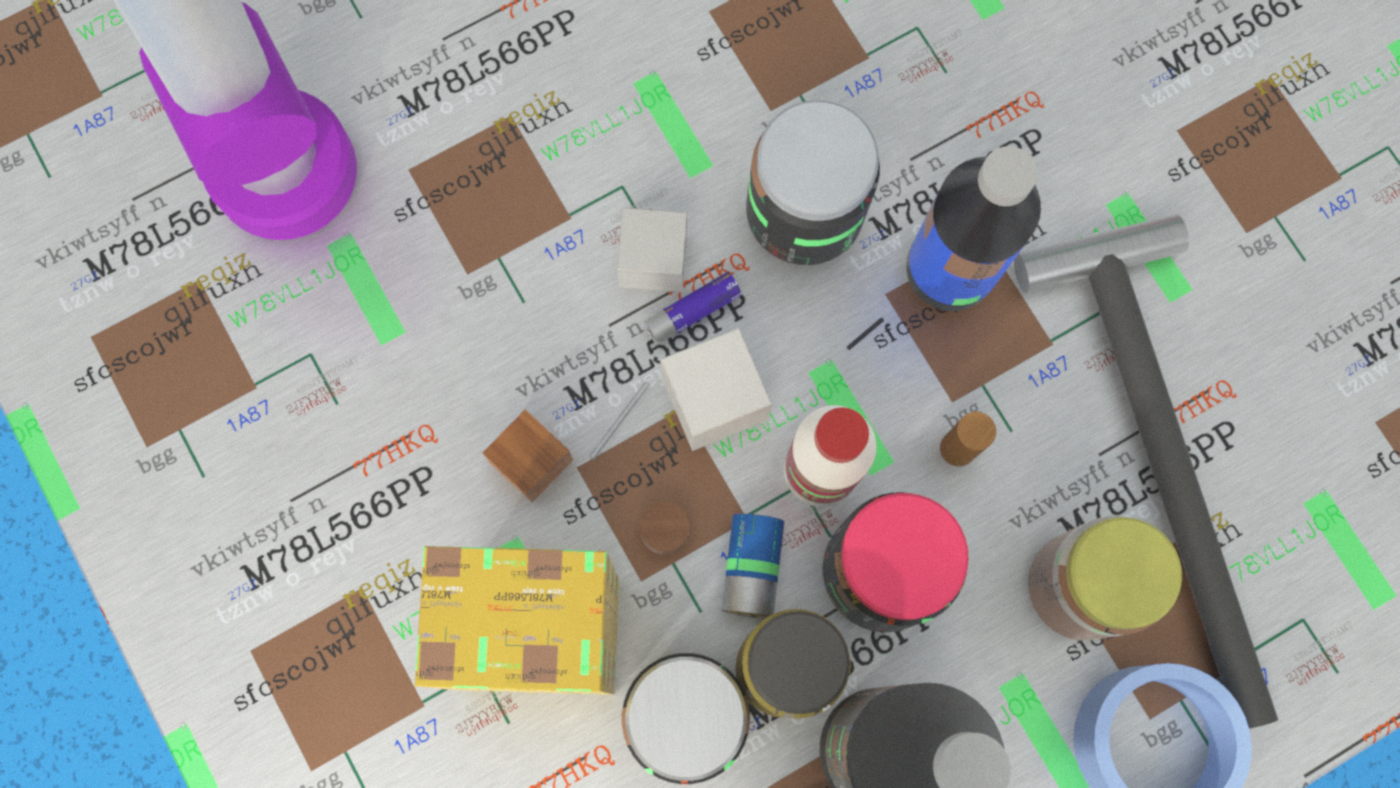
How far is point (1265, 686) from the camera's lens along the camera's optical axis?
90.8 centimetres

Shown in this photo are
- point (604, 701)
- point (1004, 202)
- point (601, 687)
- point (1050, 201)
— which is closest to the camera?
point (601, 687)

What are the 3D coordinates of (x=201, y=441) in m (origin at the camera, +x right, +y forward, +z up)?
(-0.322, 0.952, -0.031)

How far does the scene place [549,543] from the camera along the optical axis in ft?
3.090

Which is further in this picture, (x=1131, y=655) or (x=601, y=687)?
(x=1131, y=655)

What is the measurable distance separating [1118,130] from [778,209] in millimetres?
268

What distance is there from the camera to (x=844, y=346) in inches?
38.25

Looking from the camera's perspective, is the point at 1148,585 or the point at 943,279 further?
the point at 943,279

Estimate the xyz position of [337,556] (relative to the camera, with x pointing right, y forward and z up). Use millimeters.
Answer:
(-231, 938, -103)

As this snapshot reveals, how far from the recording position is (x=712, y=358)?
914 mm

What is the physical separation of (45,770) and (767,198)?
1.368 metres

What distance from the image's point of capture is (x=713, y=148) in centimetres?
99.9

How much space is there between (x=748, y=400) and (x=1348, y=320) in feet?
1.348

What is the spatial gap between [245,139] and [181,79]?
6.1cm

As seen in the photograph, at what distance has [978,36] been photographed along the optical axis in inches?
40.12

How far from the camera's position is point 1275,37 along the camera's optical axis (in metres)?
1.022

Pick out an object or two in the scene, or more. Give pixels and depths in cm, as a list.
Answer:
- jar [812,182]: 88.8 cm
- bottle [829,455]: 82.5 cm

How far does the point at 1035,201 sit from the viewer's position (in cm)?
84.9
